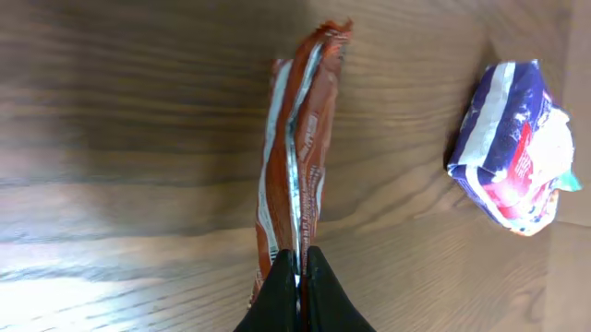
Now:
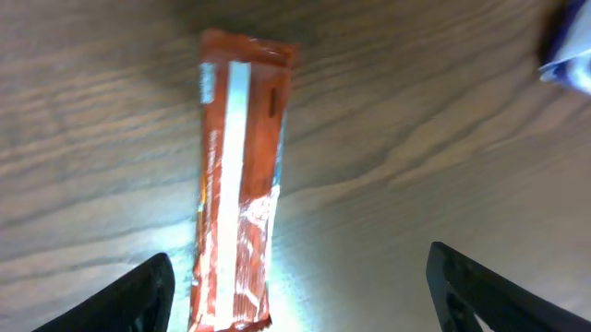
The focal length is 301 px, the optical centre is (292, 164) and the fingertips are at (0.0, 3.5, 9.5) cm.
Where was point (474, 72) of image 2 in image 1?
[415, 156]
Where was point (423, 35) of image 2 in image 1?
[394, 119]
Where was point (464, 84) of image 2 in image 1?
[409, 163]
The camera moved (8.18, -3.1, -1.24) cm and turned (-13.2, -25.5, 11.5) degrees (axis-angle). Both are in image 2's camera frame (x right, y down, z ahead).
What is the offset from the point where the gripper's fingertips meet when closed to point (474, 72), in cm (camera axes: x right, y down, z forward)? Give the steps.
In image 1: (415, 156)
Lens distortion: small
Without the rotation = (415, 156) rotated by (13.2, 25.5, -11.5) degrees = (622, 13)
Shift in x = 622 - 474 = 148 px
Pixels from centre = 622 - 292 = 330 px
Depth = (focal length * move right - pixels from centre * move ahead) / shift = (301 * 8.18 - 330 * (-1.24)) / 148 = (2462.18 - (-409.2)) / 148 = 2871.38 / 148 = 19.4 cm
Right of the camera = (x - centre x) * depth / focal length = (474 - 292) * 19.4 / 301 = 11.7 cm
Down from the camera = (y - centre y) * depth / focal length = (72 - 164) * 19.4 / 301 = -5.9 cm
From the fingertips = (right, down, depth) - fingertips = (11.7, -5.9, 19.4) - (0.0, 3.5, 9.5) = (11.7, -9.4, 9.9) cm
Is that point where the fingertips would close? no
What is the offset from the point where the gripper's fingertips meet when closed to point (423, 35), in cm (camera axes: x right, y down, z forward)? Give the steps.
In image 1: (394, 119)
Lens distortion: small
Without the rotation = (394, 119) rotated by (13.2, 25.5, -11.5) degrees = (578, -31)
Shift in x = 578 - 423 = 155 px
Pixels from centre = 578 - 292 = 286 px
Depth = (focal length * move right - pixels from centre * move ahead) / shift = (301 * 8.18 - 286 * (-1.24)) / 155 = (2462.18 - (-354.64)) / 155 = 2816.82 / 155 = 18.2 cm
Right of the camera = (x - centre x) * depth / focal length = (423 - 292) * 18.2 / 301 = 7.9 cm
Down from the camera = (y - centre y) * depth / focal length = (35 - 164) * 18.2 / 301 = -7.8 cm
From the fingertips = (right, down, depth) - fingertips = (7.9, -7.8, 18.2) - (0.0, 3.5, 9.5) = (7.9, -11.3, 8.7) cm
Is that point where the fingertips would close? no
